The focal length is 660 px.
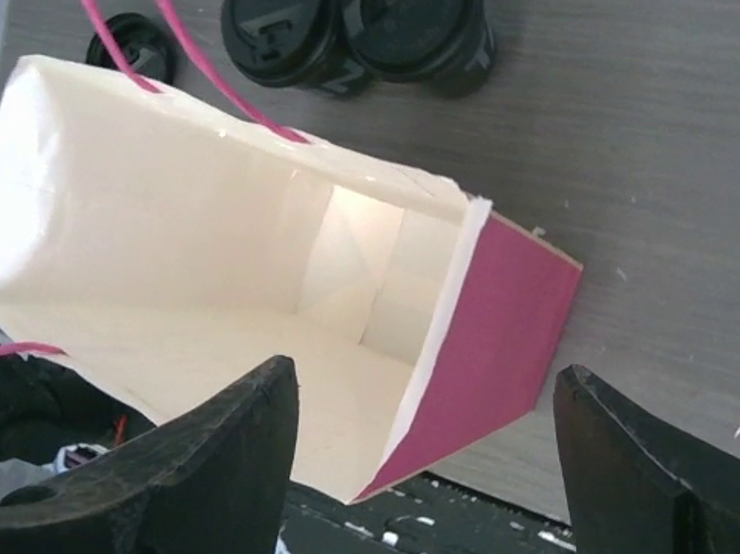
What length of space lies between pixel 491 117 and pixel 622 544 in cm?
42.2

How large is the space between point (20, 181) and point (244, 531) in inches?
10.30

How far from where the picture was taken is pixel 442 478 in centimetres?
48.8

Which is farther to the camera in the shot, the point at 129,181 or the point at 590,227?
the point at 590,227

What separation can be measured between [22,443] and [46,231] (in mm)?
274

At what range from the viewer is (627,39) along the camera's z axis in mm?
438

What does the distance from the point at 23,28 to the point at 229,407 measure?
0.727m

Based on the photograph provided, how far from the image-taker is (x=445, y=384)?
234 millimetres

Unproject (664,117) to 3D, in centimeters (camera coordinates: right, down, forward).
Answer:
(19.6, -10.7, 42.5)

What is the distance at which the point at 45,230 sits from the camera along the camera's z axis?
0.330 metres

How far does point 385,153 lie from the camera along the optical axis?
0.518 meters

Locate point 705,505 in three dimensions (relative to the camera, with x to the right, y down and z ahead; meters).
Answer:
(0.037, 0.025, 0.068)

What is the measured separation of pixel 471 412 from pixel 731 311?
0.225 meters

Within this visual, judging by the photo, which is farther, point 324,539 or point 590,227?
point 324,539

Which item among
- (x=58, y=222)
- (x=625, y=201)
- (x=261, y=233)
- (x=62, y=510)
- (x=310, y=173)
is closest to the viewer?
(x=62, y=510)

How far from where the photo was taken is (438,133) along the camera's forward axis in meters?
0.499

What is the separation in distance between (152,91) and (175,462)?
0.714 ft

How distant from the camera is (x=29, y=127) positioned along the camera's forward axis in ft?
1.022

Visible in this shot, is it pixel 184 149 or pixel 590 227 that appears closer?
pixel 184 149

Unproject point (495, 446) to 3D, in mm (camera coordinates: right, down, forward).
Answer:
(92, 123, 470)

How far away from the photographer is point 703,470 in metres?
0.082

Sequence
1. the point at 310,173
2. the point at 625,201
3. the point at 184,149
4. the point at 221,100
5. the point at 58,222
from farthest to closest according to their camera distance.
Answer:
the point at 221,100 > the point at 310,173 > the point at 625,201 > the point at 184,149 > the point at 58,222

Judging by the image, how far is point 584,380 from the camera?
0.416 feet
